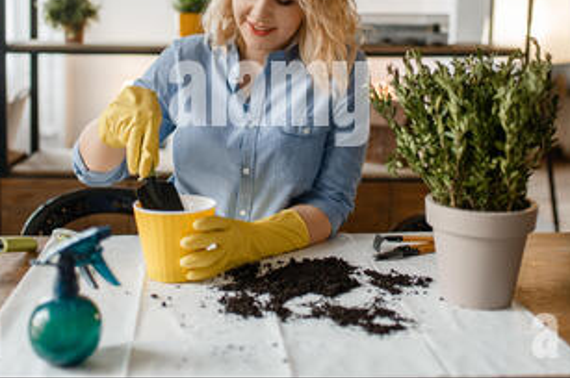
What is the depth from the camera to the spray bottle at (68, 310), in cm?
68.2
